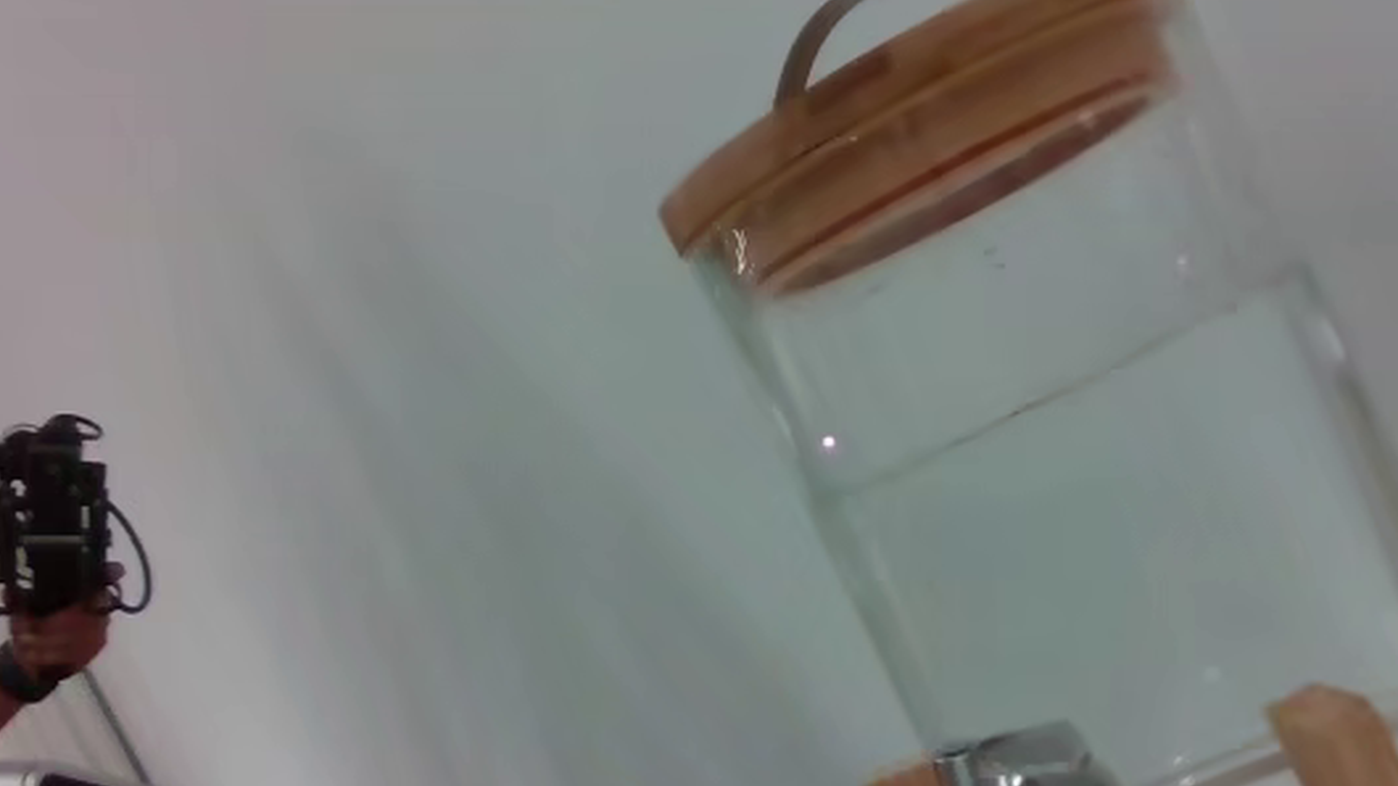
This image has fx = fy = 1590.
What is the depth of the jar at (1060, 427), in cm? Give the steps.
True span ≈ 14.0 cm
Edge pixels: (821, 533), (1325, 311)
Span in the image = √((1325 − 821)² + (533 − 311)²) = 551 px
Depth = focal length × true span / span in the image = 1590 × 14.0 / 551 = 40.4 cm
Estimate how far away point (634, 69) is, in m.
0.818
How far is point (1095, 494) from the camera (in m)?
0.397
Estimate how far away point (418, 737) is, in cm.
138.9
